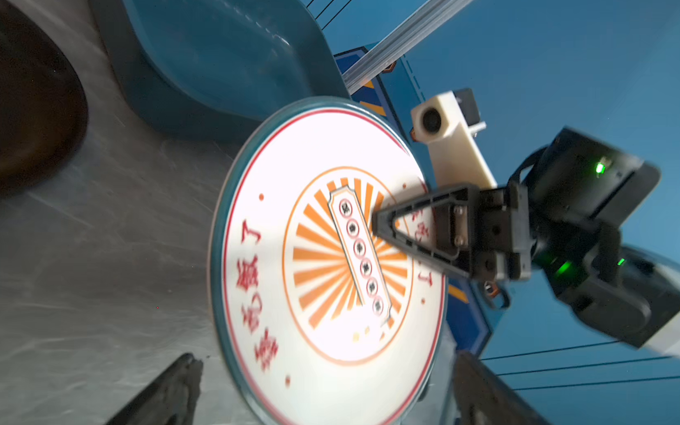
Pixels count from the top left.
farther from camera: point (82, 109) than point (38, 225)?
yes

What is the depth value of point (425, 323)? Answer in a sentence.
Point (425, 323) is at a depth of 20.5 centimeters.

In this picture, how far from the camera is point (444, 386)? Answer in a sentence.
The estimated depth of point (444, 386) from the camera is 53.5 centimeters.

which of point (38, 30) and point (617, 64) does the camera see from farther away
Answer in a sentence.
Checking point (38, 30) against point (617, 64), the farther from the camera turns out to be point (617, 64).

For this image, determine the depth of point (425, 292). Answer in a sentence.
The photo places point (425, 292) at a depth of 21.1 centimeters.

